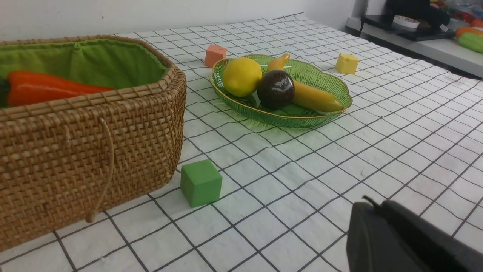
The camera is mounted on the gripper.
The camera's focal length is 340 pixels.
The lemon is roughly 6.2cm across.
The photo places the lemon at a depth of 57.3cm.
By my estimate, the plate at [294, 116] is 57.5cm from the camera.
